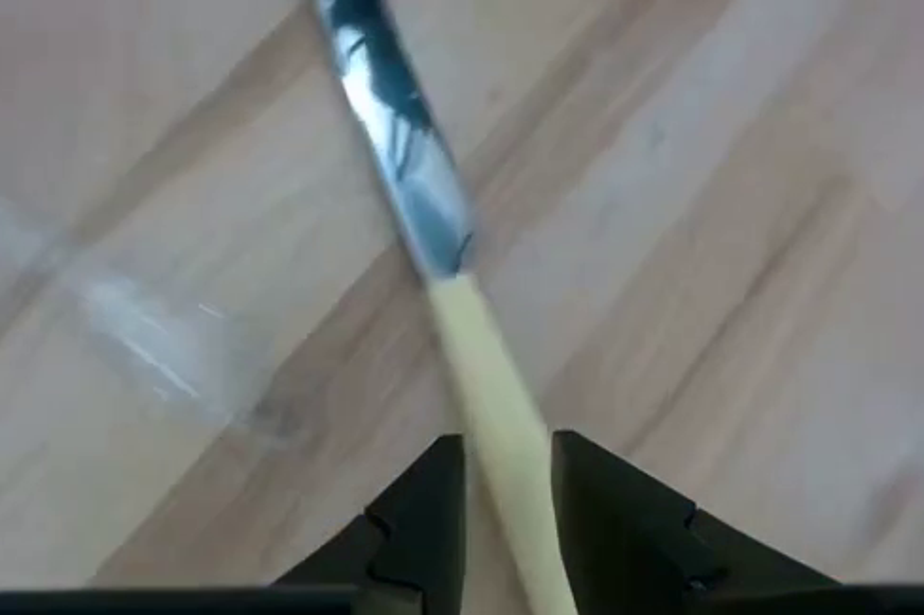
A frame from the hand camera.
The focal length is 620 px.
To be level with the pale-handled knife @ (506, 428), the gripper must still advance 1.5 centimeters.
